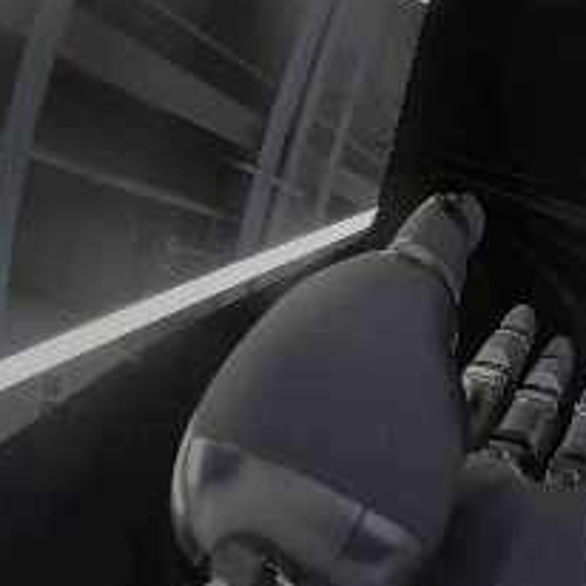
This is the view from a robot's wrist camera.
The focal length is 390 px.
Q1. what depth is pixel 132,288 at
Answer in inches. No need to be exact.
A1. Approximately 92 in.

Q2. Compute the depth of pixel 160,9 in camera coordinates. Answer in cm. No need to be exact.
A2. Approximately 185 cm.

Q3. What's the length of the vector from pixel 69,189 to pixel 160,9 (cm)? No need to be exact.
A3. Approximately 89 cm.

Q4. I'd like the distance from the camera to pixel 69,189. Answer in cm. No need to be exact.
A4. Approximately 195 cm.

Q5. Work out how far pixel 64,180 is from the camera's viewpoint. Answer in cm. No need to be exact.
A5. Approximately 192 cm.

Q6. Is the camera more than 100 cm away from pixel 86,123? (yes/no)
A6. Yes.

